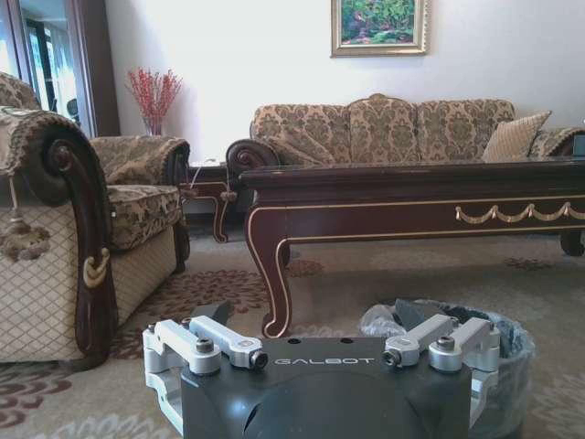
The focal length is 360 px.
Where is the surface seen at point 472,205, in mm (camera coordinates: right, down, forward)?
(514, -54, 1040)

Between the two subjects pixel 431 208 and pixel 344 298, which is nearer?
pixel 431 208

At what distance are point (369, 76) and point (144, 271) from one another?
247.5 centimetres

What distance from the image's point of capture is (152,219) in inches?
48.44

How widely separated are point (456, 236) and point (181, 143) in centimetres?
124.2

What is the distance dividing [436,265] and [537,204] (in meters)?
0.747

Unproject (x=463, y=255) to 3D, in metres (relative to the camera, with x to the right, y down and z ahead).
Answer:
(0.897, 0.167, 1.903)

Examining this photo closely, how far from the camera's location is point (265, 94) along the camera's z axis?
2.988 meters

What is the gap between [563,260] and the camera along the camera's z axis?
1.752m

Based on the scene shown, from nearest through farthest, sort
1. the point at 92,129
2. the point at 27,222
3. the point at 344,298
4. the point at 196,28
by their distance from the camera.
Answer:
the point at 27,222 < the point at 344,298 < the point at 92,129 < the point at 196,28

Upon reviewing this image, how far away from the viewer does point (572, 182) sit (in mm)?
1030

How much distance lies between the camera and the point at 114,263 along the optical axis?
42.42 inches

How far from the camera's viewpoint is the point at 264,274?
106.1cm

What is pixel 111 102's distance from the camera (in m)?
2.848

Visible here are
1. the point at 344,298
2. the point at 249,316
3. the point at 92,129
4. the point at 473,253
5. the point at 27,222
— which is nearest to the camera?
the point at 27,222

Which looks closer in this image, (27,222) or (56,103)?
(27,222)

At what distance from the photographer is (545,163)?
3.192 ft

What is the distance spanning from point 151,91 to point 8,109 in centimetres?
224.9

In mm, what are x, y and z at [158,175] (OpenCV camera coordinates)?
(-586, -211, 1551)

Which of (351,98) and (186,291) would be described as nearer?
(186,291)

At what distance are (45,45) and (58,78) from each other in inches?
9.04

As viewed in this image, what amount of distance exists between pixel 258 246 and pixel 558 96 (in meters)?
3.245

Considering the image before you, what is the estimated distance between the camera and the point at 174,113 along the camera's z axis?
299.5cm
